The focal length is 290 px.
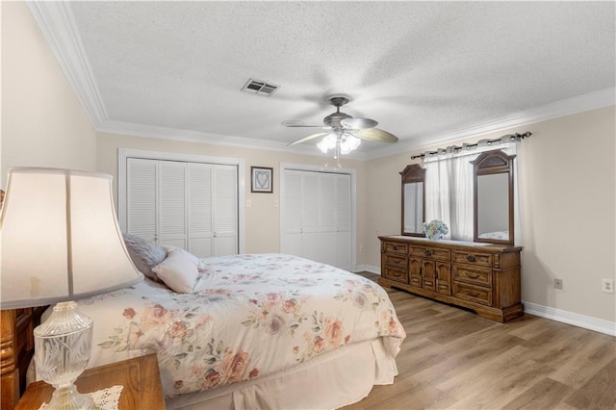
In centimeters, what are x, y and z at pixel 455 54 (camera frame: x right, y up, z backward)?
(110, 112, -216)

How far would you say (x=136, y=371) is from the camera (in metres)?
1.20

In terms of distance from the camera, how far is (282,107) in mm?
3225

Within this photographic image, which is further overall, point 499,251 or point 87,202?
point 499,251

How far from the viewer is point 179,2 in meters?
1.63

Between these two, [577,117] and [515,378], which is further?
[577,117]

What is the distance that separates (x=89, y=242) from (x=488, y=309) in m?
3.84

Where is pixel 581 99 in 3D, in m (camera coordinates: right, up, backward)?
(2.86, 1.10, -3.03)

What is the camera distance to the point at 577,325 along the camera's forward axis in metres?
3.10

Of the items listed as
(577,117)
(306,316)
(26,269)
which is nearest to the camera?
(26,269)

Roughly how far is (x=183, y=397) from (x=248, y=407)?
375mm

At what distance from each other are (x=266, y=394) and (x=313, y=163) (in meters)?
4.11

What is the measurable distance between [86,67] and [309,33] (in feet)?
5.89

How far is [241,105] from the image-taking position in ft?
10.4

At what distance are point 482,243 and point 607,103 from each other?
1.91 metres

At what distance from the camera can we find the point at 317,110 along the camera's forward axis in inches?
130

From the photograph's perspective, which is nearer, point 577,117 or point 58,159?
point 58,159

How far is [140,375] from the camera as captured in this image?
1.17m

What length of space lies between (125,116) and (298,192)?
9.15 ft

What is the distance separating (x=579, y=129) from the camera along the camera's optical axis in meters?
3.12

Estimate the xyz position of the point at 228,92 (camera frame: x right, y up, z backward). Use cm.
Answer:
(-78, 110, -285)

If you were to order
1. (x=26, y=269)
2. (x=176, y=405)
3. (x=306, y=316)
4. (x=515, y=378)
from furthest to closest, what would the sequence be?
1. (x=515, y=378)
2. (x=306, y=316)
3. (x=176, y=405)
4. (x=26, y=269)

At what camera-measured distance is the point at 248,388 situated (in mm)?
1694
